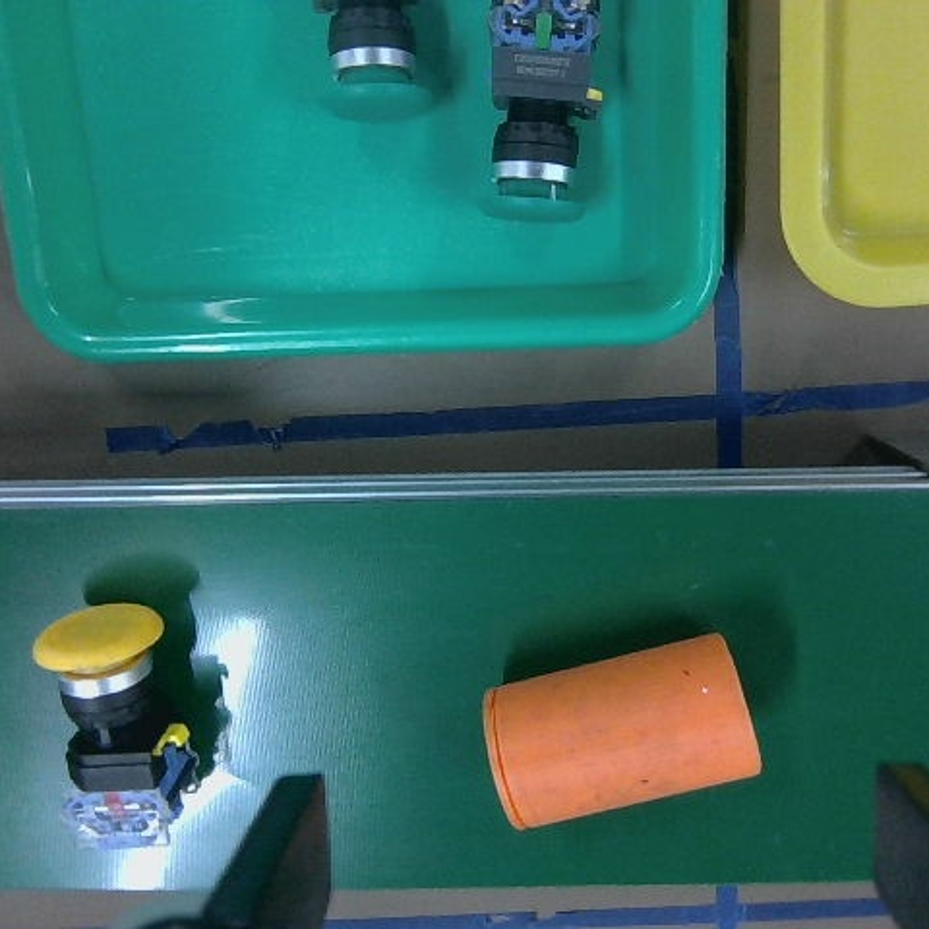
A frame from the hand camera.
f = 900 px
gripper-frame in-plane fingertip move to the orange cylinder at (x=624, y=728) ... right 1.8 cm; down 3.8 cm
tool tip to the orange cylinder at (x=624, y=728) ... 12.5 cm
